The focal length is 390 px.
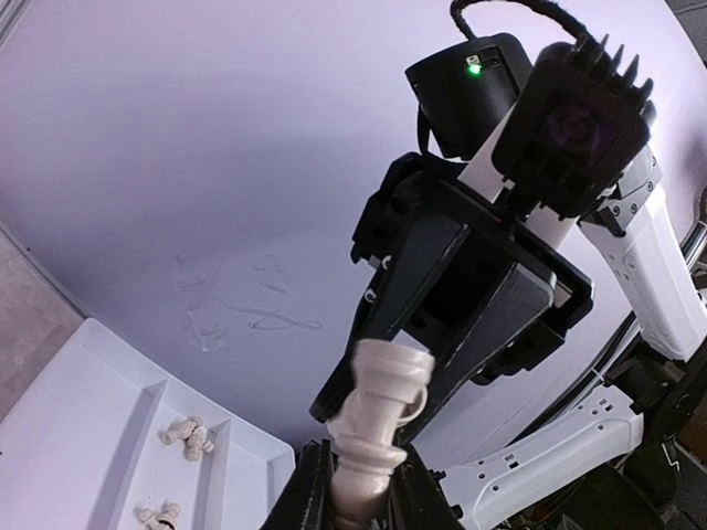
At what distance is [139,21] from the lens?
354mm

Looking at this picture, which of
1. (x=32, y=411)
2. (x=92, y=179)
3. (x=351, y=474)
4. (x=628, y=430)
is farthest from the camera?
(x=92, y=179)

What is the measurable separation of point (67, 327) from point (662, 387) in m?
0.607

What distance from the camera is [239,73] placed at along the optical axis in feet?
1.274

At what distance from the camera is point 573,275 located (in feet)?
0.446

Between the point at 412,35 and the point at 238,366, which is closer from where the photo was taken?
the point at 412,35

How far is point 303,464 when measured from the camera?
0.261 feet

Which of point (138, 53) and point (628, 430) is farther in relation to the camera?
point (138, 53)

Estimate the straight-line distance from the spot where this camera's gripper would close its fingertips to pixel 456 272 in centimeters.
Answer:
7.6

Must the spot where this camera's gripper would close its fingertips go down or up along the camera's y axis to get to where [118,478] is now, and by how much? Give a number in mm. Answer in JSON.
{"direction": "down", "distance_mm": 121}

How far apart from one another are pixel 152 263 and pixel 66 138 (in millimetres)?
201

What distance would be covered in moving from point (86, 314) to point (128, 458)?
20.6 cm

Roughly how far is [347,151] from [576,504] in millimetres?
1930

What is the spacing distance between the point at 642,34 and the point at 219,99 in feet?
2.073

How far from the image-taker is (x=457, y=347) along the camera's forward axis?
109 millimetres

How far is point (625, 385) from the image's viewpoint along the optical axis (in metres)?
0.327

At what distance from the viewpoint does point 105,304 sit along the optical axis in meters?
0.435

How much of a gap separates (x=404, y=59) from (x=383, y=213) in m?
0.335

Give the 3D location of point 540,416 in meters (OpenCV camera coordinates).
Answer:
(0.303, 0.247, 0.555)

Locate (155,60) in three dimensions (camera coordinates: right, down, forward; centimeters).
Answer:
(-23.2, -23.9, 37.1)

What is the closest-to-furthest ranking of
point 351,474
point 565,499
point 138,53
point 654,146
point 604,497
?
point 351,474 → point 138,53 → point 654,146 → point 565,499 → point 604,497

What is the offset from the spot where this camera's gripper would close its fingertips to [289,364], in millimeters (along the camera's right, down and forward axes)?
(-84, 76, 390)

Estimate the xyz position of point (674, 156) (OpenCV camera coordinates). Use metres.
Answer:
(0.527, -0.180, 0.475)

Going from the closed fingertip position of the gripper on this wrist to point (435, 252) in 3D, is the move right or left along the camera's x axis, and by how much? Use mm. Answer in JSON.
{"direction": "right", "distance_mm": 25}

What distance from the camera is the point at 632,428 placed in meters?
0.284

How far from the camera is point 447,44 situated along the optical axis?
0.405 m

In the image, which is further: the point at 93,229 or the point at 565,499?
the point at 565,499
